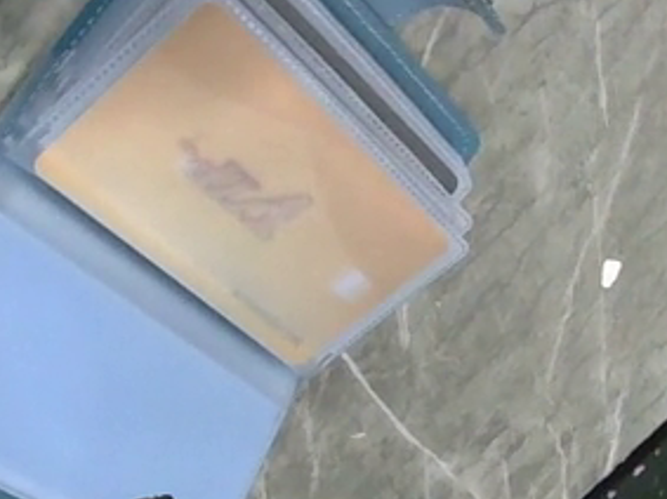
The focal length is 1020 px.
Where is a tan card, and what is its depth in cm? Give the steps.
Location: (213, 163)
Edge pixels: (174, 274), (334, 117)
Size in the image = sqrt((334 - 174)^2 + (274 - 117)^2) = 224 px
Real size: about 5.2 cm
Depth = focal length * real size / size in the image = 1020 * 5.2 / 224 = 23.7 cm
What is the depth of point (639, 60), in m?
0.31
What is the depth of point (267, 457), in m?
0.29
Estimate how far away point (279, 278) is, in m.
0.25
